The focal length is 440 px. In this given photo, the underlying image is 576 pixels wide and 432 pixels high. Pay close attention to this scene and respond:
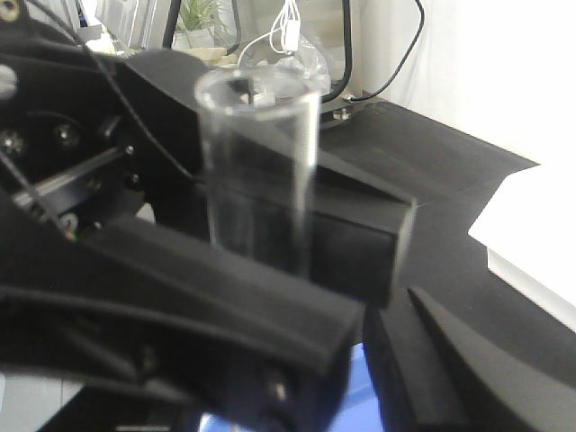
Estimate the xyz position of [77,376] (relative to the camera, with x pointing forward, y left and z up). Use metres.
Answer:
(0.070, 0.033, -0.027)

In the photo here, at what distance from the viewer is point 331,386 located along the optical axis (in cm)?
6.5

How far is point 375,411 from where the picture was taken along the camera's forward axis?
396 mm

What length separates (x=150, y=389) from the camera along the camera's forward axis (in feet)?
0.231

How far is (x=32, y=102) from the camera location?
4.75 inches

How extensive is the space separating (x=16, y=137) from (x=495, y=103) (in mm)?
827

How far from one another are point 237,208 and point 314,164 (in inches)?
0.87

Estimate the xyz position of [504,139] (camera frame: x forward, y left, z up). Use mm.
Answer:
(802, -385, 114)

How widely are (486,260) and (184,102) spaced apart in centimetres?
51.7

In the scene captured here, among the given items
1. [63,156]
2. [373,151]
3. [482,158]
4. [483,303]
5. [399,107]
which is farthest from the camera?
[399,107]

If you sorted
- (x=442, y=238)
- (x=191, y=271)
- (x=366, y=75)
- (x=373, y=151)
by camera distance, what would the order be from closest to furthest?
(x=191, y=271), (x=442, y=238), (x=373, y=151), (x=366, y=75)

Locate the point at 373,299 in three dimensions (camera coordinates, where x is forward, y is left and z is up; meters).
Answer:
(0.113, -0.021, -0.024)

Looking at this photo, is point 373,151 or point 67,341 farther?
point 373,151

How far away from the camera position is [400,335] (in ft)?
0.313

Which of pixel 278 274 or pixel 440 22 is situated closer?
pixel 278 274

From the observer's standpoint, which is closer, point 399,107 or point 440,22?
point 440,22

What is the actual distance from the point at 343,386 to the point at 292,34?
0.931m

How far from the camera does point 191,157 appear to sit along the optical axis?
13.3cm

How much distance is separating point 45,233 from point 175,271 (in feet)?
0.078

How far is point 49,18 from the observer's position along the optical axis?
0.127 m

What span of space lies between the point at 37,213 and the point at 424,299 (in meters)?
0.095

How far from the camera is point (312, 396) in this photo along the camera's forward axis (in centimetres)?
6.2

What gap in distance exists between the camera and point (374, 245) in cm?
11.0
